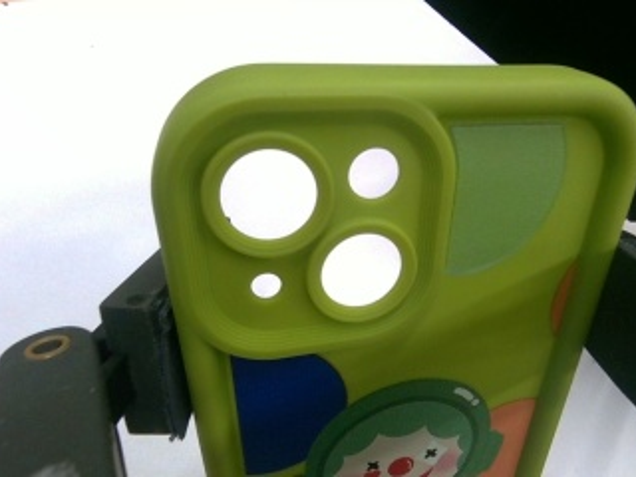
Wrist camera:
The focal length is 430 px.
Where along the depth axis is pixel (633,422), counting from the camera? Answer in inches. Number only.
10.3
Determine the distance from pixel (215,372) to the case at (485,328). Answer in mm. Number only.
45
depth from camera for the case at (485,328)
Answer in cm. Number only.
7.3
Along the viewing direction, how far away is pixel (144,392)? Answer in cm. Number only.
7.0
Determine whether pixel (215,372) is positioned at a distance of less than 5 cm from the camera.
No
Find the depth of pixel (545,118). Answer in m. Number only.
0.060
